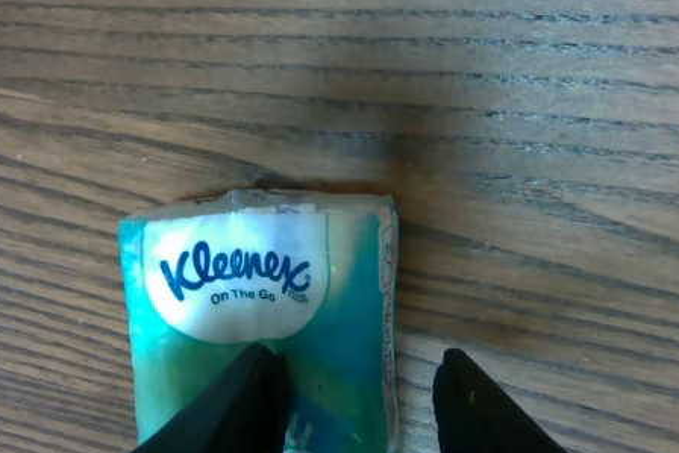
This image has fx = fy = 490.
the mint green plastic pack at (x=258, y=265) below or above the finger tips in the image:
Above
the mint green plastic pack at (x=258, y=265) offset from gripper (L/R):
Left: 17 mm
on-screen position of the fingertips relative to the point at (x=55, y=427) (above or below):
Above
